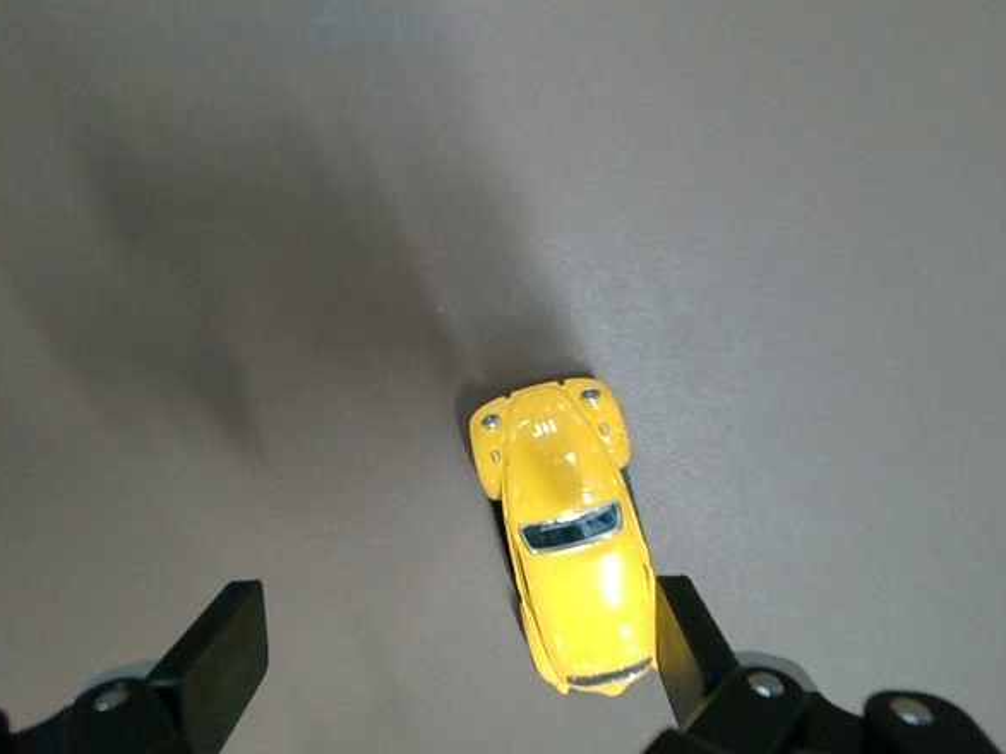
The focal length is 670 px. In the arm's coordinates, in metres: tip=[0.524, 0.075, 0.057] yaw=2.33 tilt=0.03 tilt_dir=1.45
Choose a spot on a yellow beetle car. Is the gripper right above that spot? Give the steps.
Yellow beetle car: pixel (571, 549)
Spot straight below the gripper: (468, 507)
Error right in the image ≈ 0.030 m
Error up in the image ≈ 0.002 m
Image right, in the arm's axes = (cos(yaw), sin(yaw)) = (cos(2.33), sin(2.33)) = (-0.688, 0.725)
Image up, in the arm's axes = (-sin(yaw), cos(yaw)) = (-0.725, -0.688)
Move = error right × image right + error up × image up = 0.030 × (-0.688, 0.725) + 0.002 × (-0.725, -0.688) = (-0.022, 0.020) m
Goal = tip + move = (0.524, 0.075) + (-0.022, 0.020) = (0.502, 0.095) m
Distance to move = √((-0.022)² + 0.020²) = 0.030 m
Lined up (within 0.02 m)? 0.030 ≥ 0.02, so no
